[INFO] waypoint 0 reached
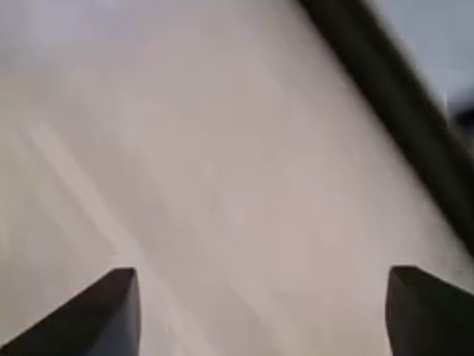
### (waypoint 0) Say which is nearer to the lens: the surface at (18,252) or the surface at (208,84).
the surface at (18,252)

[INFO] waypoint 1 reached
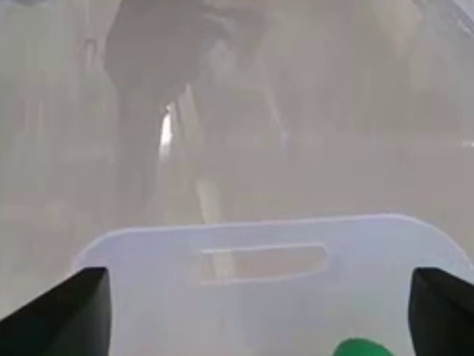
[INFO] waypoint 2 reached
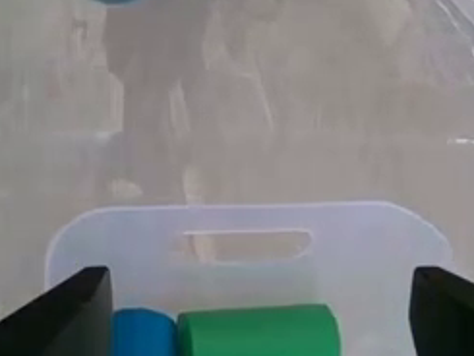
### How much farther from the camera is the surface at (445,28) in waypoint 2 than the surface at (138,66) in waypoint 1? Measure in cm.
9.8 centimetres

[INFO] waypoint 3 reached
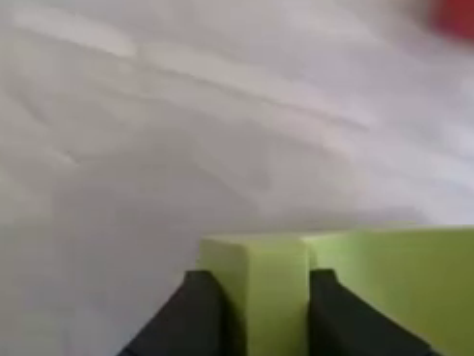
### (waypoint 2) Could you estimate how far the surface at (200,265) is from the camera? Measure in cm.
22.8 centimetres

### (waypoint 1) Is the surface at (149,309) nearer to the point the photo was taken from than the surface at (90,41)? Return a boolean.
true

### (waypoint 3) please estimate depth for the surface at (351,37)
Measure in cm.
14.6 centimetres

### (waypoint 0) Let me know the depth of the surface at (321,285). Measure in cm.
27.3 centimetres

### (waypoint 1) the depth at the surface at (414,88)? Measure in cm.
43.5 centimetres

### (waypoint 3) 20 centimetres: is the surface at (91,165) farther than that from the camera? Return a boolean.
false

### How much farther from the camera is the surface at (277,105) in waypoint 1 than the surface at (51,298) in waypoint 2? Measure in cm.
30.7 centimetres

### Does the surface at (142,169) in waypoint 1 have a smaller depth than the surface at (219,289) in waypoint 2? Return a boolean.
false

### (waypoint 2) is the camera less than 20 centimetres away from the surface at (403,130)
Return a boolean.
false

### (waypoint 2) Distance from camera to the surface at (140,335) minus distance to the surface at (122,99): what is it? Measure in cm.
-13.2 centimetres

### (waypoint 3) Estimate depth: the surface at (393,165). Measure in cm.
14.6 centimetres

